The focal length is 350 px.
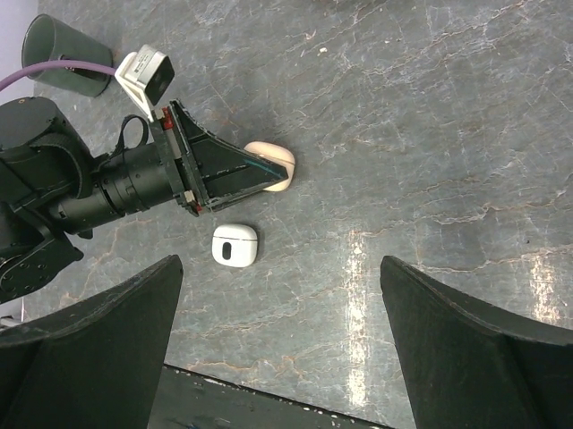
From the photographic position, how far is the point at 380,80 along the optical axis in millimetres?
319

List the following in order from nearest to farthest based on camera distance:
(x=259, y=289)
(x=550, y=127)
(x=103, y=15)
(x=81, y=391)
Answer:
(x=81, y=391) < (x=550, y=127) < (x=259, y=289) < (x=103, y=15)

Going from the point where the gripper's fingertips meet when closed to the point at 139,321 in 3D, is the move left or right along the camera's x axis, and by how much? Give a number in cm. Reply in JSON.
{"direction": "left", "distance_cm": 4.2}

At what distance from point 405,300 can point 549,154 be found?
0.215 meters

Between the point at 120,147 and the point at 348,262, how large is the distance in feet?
0.765

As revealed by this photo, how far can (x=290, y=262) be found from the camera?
0.355m

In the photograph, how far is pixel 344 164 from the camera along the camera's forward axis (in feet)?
1.090

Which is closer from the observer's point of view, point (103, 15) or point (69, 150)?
point (69, 150)

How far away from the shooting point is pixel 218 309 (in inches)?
15.70

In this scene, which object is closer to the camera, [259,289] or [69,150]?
[69,150]

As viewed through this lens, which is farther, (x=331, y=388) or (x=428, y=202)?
(x=331, y=388)

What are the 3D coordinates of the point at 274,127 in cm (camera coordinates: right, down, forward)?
(-1.1, -9.4, 37.5)

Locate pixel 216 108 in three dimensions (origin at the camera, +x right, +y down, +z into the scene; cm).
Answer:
(-8.2, -12.8, 41.9)

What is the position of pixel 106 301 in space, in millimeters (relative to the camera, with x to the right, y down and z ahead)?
(-49, 24, 95)

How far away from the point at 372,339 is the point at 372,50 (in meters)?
0.264

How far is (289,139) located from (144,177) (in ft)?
0.485

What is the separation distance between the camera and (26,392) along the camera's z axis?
6.0cm

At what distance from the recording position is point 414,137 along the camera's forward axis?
0.987 ft

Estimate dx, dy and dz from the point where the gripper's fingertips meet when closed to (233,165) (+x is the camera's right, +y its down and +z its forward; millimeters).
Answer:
(-45, -66, 172)

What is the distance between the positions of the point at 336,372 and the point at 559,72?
0.988 ft

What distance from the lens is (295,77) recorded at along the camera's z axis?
0.365 metres

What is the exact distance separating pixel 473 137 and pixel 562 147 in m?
0.058

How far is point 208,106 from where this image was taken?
42.6cm

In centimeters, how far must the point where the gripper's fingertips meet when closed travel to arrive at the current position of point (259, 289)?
23.2

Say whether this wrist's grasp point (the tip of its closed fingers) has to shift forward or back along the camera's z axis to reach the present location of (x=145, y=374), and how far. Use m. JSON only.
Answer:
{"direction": "back", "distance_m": 0.039}

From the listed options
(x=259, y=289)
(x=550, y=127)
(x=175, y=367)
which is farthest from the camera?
(x=175, y=367)

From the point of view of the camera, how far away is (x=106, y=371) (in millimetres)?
87
